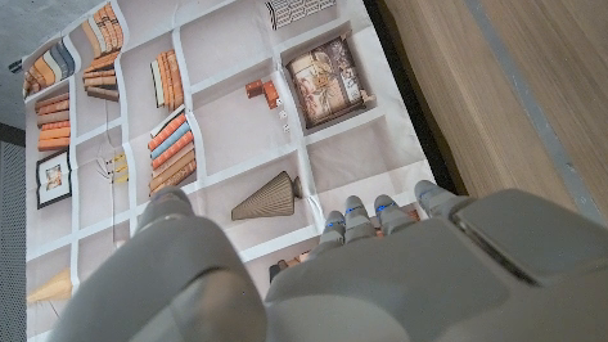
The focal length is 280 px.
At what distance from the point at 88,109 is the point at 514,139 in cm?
81.2

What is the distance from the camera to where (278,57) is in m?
0.559

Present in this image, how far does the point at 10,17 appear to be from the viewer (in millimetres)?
917

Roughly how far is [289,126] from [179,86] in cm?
26.3

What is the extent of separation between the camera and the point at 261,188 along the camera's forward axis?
0.515m

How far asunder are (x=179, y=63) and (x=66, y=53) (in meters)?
0.349

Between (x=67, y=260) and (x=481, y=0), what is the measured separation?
0.779 metres

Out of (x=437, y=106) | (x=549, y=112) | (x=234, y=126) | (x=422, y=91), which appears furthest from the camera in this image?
(x=234, y=126)

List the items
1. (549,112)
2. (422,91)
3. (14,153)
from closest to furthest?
(549,112) < (422,91) < (14,153)

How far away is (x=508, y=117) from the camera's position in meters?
0.276

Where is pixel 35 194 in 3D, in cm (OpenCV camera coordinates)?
(-60.0, 4.9, 64.7)

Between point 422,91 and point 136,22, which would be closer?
point 422,91

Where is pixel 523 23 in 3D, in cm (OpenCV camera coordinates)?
(17.0, -10.4, 21.8)

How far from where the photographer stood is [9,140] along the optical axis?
1.239m

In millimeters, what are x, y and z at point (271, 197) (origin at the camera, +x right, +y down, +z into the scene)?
(-56, 43, 501)

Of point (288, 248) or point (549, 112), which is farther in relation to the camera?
point (288, 248)

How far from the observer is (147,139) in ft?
1.982

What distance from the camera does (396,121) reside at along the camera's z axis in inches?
18.66

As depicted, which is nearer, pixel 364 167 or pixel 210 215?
pixel 364 167

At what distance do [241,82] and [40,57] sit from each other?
57.9cm

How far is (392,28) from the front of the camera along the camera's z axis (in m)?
0.551

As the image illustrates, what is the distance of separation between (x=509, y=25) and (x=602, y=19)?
81mm

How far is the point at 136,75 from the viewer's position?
654 mm
